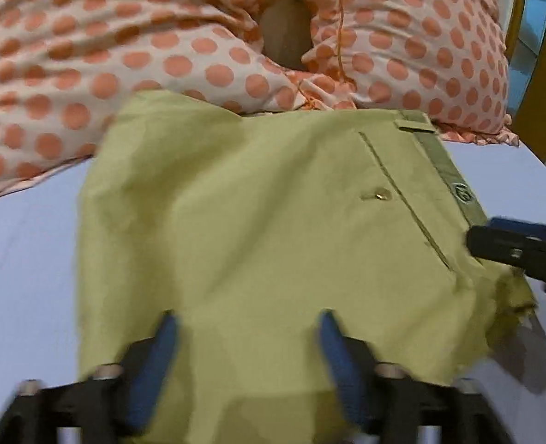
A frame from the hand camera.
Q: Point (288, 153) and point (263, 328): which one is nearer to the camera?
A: point (263, 328)
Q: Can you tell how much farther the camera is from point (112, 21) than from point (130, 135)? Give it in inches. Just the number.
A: 1.7
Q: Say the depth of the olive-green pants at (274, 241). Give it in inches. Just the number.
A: 6.1
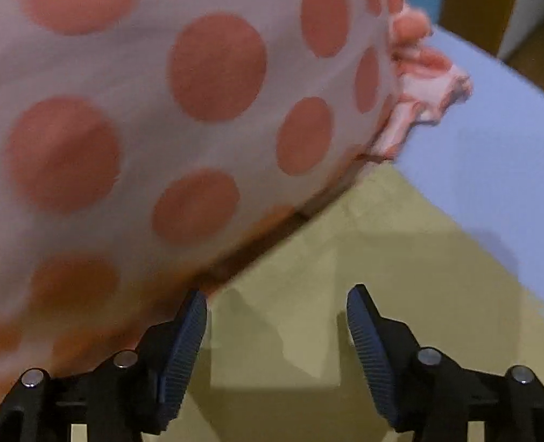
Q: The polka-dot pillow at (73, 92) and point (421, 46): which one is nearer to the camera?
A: polka-dot pillow at (73, 92)
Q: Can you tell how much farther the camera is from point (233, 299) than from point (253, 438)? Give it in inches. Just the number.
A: 1.1
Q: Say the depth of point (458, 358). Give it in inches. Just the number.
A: 4.9
